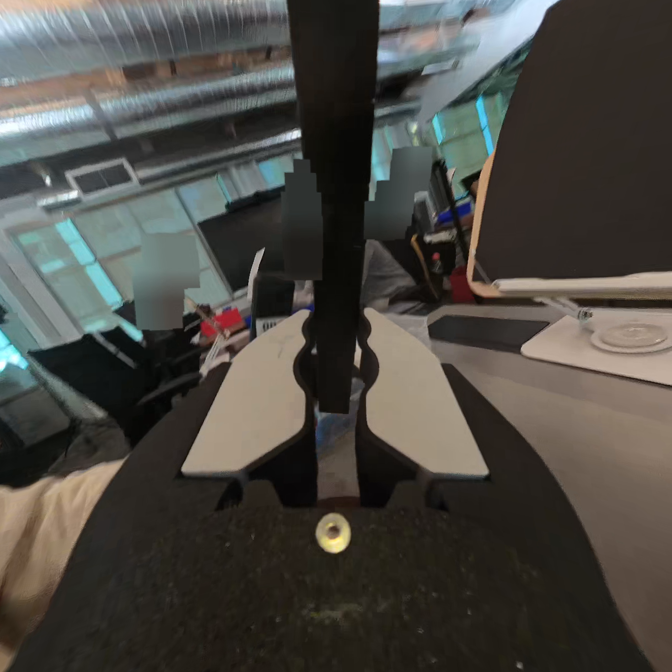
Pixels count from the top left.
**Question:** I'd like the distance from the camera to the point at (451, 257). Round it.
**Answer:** ~10 ft

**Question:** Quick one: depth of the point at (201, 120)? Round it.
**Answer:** ~10 ft

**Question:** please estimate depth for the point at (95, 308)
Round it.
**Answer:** ~14 ft

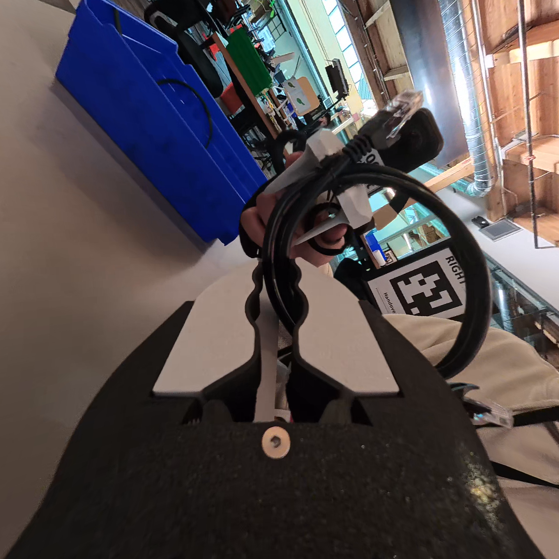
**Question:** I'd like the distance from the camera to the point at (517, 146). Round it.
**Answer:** ~11 ft

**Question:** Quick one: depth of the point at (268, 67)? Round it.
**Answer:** ~7 ft

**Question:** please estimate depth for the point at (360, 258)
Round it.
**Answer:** ~8 ft

